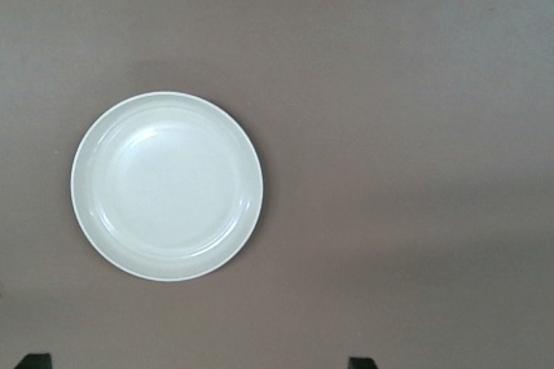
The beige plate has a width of 20.1 cm.
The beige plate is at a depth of 53.9 cm.
